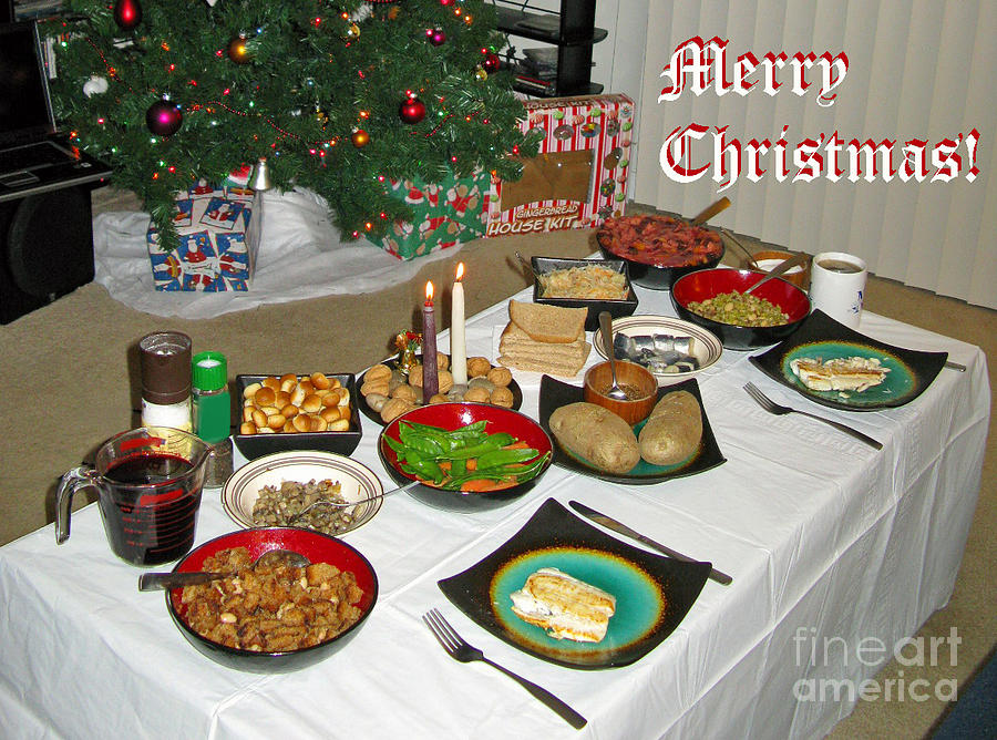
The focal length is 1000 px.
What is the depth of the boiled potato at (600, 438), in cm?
139.7
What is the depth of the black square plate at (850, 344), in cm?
172.9
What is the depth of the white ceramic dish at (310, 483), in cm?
131.7
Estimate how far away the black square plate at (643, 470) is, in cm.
141.5
